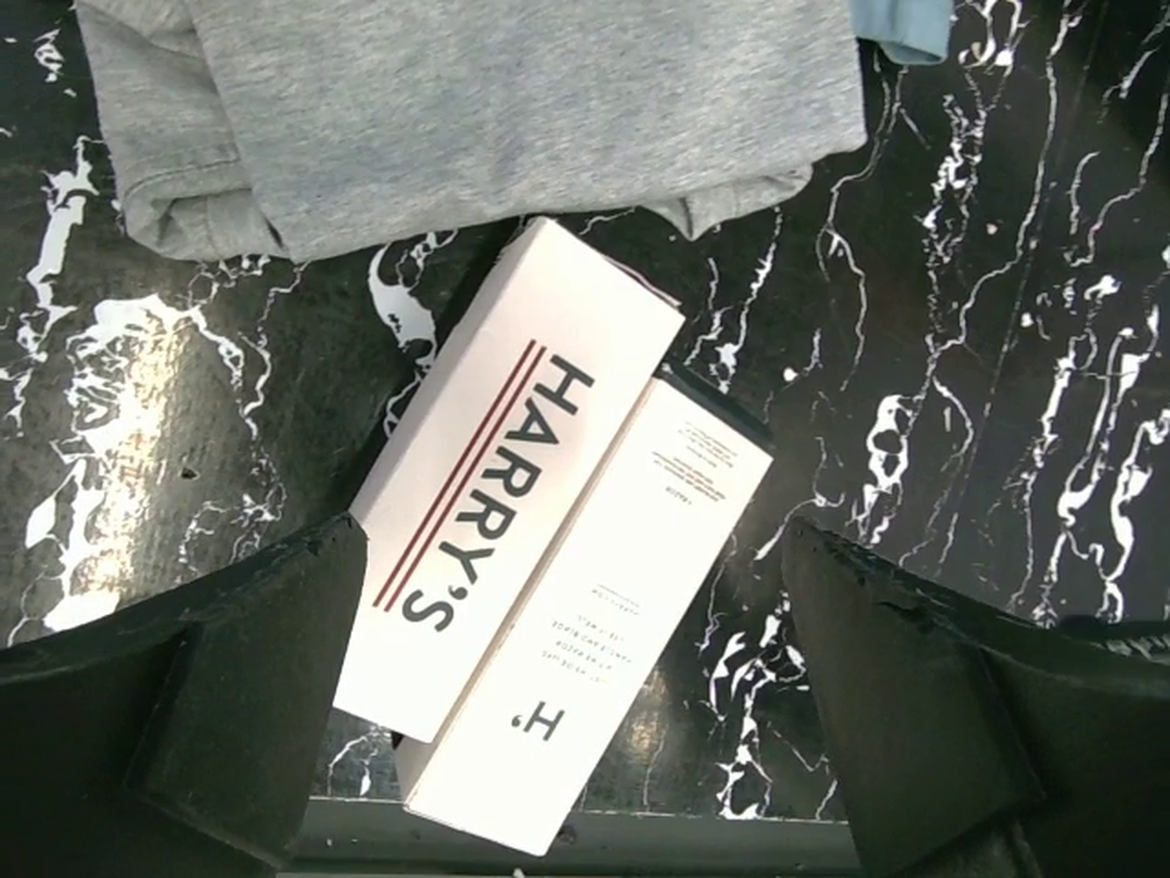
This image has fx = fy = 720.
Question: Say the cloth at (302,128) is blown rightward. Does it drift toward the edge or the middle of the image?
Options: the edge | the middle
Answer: the middle

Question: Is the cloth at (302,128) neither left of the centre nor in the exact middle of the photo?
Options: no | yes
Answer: no

